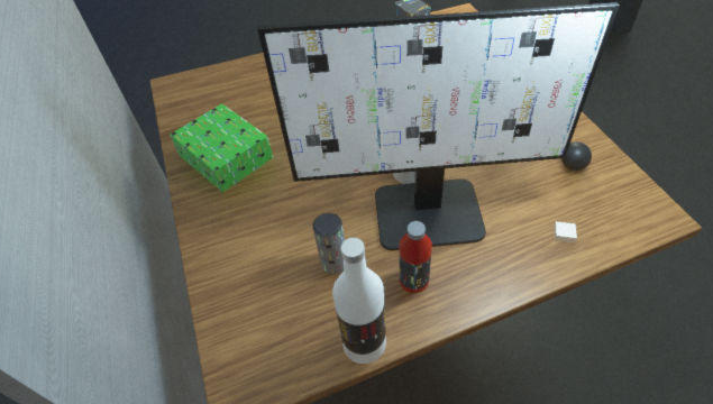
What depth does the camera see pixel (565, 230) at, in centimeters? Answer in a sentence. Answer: It's roughly 99.7 centimetres from the lens.
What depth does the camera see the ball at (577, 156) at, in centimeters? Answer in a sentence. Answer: It's roughly 107.0 centimetres from the lens.
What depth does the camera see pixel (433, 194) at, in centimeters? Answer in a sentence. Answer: It's roughly 102.8 centimetres from the lens.
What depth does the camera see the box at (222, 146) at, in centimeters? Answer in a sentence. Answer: It's roughly 113.8 centimetres from the lens.
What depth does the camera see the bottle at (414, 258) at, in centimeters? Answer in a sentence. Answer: It's roughly 86.2 centimetres from the lens.
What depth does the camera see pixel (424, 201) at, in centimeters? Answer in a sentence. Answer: It's roughly 104.4 centimetres from the lens.
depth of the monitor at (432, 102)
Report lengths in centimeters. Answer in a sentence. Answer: That's 82.5 centimetres.
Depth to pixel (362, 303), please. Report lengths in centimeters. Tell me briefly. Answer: 72.6 centimetres.
